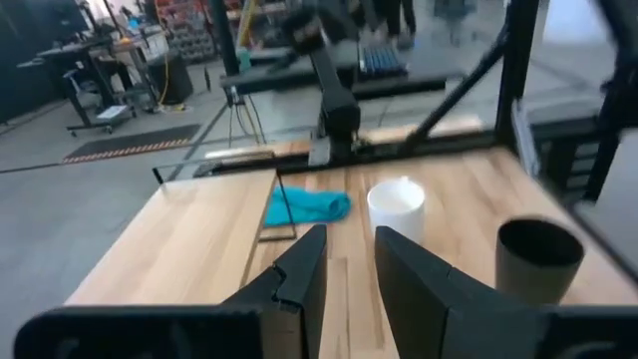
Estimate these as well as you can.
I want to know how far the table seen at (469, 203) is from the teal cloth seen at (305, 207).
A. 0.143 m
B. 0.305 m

B

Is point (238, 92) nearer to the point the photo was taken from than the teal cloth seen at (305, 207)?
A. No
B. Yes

A

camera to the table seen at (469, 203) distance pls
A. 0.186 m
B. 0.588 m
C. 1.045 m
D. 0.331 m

B

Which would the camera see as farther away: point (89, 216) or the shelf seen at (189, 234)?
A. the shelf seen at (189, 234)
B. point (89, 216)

B

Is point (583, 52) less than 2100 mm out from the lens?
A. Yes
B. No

B

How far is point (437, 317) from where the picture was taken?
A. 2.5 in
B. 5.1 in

A

